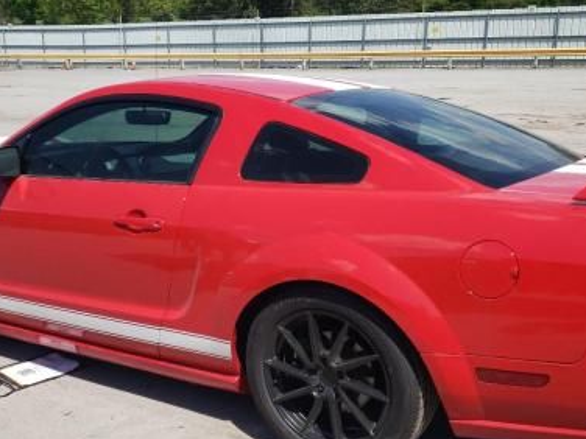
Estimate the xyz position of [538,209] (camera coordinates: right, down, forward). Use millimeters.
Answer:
(825, -33, 2796)

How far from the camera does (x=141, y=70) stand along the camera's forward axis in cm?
3824

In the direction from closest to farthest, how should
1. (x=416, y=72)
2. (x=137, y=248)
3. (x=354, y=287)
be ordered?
(x=354, y=287) < (x=137, y=248) < (x=416, y=72)

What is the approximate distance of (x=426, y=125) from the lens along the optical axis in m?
3.62

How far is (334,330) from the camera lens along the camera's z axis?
317cm

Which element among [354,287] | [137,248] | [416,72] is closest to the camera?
[354,287]

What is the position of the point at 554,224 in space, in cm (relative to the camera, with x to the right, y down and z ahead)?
(86, 2, 274)

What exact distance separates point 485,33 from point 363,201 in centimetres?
3339

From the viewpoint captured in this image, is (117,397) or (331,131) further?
(117,397)

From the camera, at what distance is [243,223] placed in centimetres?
327

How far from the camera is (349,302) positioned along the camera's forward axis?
3.05 meters

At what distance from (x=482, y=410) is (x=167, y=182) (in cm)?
161

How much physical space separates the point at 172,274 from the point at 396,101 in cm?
135

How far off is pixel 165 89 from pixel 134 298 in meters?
0.97

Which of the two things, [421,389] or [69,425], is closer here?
[421,389]

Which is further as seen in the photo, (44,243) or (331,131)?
(44,243)

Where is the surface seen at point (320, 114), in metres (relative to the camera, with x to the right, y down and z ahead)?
(0.11, -0.43, 3.36)

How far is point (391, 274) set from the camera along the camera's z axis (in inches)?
115

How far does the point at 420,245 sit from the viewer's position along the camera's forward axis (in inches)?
114

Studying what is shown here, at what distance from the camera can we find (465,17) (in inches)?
1375

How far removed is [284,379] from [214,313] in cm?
39

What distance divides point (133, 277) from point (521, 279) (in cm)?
169

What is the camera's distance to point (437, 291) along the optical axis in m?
2.87
